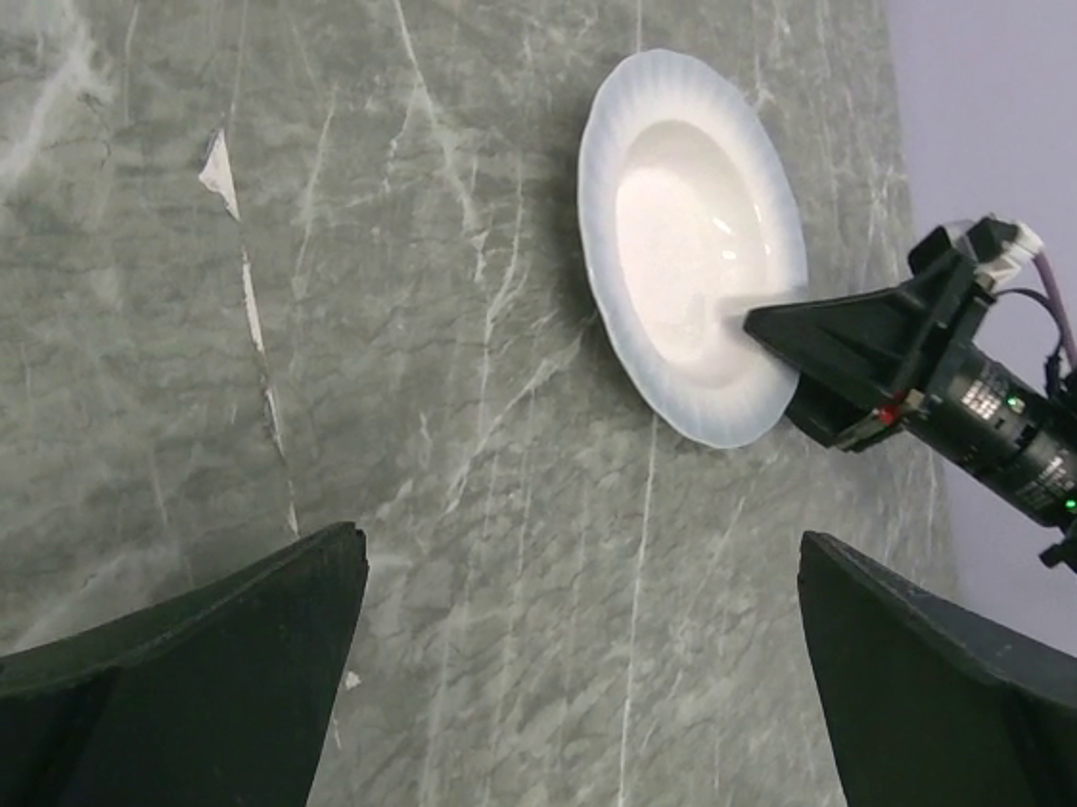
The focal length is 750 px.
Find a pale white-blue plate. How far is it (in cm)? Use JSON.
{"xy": [687, 206], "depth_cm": 38.0}
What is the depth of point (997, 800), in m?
0.073
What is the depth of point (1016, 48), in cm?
62.8
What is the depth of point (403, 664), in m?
0.257
